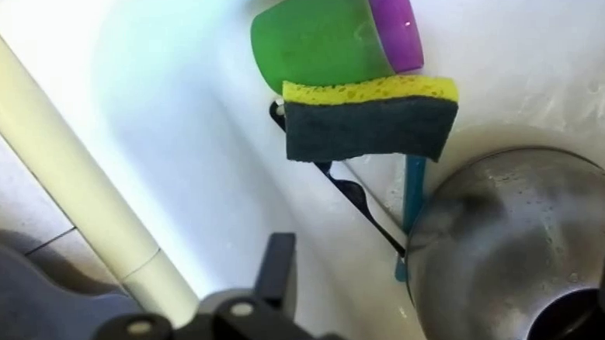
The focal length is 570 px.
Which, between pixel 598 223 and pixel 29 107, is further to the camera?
pixel 598 223

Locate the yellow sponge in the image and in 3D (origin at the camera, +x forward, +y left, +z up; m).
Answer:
(371, 91), at (0.364, -0.044, 0.050)

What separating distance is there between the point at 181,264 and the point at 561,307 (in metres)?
0.24

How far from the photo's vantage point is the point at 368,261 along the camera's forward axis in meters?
0.47

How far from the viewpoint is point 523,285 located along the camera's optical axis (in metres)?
0.35

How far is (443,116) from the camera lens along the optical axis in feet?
1.19

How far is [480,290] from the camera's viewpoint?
0.36 meters

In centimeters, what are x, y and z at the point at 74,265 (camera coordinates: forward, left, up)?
(29.6, 11.5, -4.9)

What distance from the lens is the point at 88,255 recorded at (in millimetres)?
296

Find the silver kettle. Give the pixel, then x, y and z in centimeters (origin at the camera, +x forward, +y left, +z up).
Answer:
[522, 227], at (36.8, -14.6, -3.8)

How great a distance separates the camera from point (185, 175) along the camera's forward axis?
1.121 feet

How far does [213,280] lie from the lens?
1.079 feet

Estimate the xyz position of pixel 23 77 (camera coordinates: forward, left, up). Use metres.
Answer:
(0.285, 0.133, 0.044)

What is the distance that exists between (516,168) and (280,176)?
17.3 cm

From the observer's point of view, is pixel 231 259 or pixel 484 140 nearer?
pixel 231 259

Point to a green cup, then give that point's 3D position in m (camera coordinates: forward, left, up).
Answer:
[321,31], at (0.355, -0.012, 0.085)

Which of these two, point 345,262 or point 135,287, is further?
point 345,262

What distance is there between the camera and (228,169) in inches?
15.21

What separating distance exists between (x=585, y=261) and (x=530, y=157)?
0.300ft
